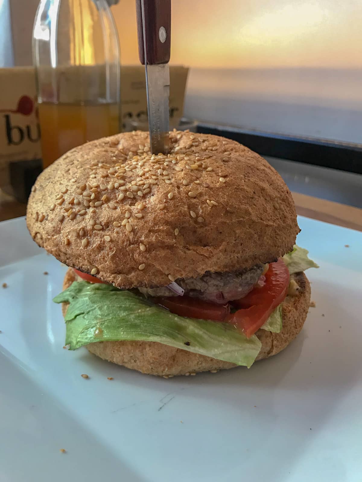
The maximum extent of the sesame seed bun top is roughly 0.111 m.
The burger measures 0.106 m across.
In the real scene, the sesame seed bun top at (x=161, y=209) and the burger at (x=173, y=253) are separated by 0.019 m, point to point.
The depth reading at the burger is 0.241 m.
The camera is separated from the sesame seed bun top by 0.247 m.
